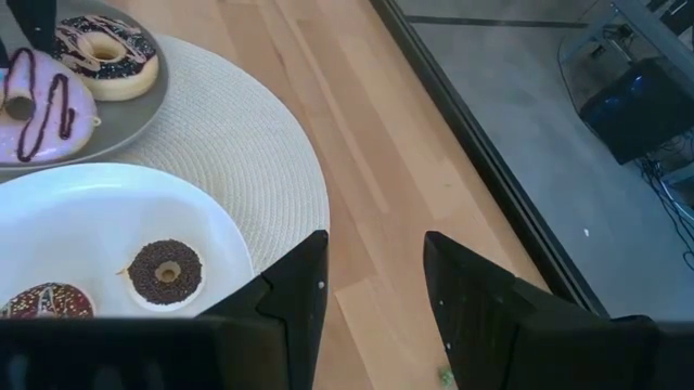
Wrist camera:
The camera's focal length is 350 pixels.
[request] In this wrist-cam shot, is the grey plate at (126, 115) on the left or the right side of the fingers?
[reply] Left
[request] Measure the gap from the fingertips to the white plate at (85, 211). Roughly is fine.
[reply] 25 cm
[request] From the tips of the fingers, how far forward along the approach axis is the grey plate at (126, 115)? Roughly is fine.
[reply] 21 cm
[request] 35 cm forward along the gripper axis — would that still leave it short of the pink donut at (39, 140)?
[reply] No
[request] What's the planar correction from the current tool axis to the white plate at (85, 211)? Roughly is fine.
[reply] Left 20 cm; down 5 cm
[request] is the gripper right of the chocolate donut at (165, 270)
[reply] Yes
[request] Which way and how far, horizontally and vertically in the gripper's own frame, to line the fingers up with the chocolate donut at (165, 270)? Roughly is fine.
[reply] Left 13 cm; down 8 cm
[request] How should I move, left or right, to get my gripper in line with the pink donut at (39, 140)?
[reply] Left
